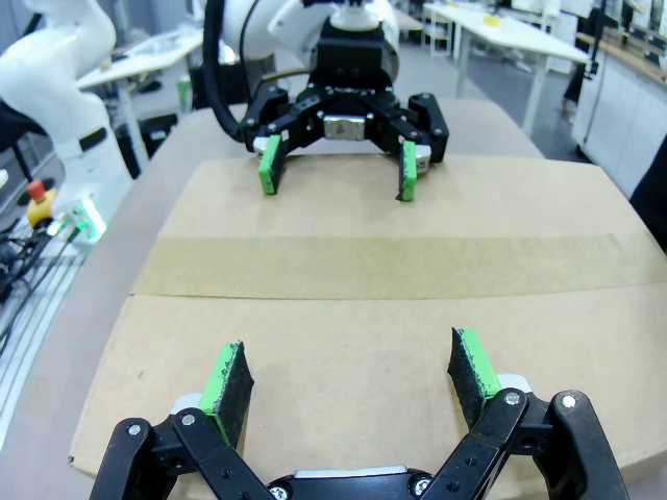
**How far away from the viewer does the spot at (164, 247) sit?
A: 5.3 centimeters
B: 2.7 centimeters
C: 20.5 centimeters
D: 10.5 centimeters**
C

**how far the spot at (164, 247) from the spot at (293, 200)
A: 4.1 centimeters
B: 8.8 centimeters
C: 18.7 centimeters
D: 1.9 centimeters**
B

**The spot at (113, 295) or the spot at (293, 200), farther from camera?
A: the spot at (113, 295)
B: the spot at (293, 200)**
A

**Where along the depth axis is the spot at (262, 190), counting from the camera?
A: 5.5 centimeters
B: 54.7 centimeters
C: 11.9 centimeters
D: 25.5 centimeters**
D

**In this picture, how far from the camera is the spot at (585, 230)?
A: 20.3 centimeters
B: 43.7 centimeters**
A

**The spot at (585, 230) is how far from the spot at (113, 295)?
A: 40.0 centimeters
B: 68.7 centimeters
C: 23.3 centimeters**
A

